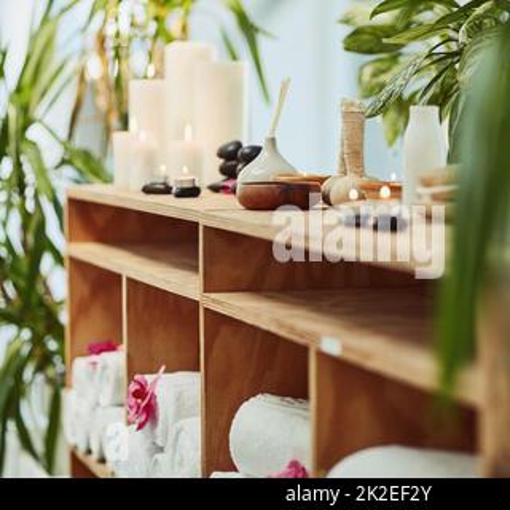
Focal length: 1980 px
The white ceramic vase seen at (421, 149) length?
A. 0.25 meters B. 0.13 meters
B. 0.13 meters
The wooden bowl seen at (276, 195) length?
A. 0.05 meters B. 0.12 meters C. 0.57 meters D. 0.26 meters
B. 0.12 meters
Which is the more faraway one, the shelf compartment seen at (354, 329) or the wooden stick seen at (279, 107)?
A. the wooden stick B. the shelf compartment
A. the wooden stick
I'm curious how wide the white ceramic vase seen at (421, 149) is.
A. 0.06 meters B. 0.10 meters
A. 0.06 meters
